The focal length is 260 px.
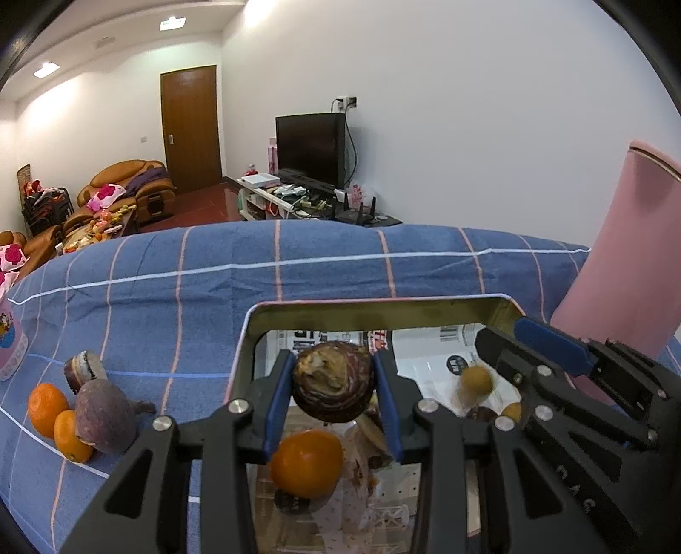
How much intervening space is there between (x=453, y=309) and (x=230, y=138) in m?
4.010

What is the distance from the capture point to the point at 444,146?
3.029 ft

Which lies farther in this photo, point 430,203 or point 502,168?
point 430,203

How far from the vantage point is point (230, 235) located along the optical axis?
8.48 inches

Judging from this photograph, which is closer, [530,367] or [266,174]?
[530,367]

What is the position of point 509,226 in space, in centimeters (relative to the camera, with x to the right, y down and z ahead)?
(69.0, -25.3, 82.6)

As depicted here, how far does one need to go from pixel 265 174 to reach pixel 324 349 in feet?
7.197

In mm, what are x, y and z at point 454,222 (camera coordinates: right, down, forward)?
(542, -307, 1042)

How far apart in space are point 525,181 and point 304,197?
1.167 meters

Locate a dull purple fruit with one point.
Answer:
(104, 415)

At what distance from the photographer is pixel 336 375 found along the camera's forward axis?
3.97 inches

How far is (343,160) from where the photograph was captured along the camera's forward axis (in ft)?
4.327

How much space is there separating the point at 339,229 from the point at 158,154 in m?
4.247

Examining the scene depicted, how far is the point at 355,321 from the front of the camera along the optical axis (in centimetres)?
18.5

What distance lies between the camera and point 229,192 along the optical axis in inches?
133.58

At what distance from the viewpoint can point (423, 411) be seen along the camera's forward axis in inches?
2.91

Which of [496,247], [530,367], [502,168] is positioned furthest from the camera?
[502,168]

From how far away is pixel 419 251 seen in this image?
21.6cm

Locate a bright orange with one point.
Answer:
(306, 462)
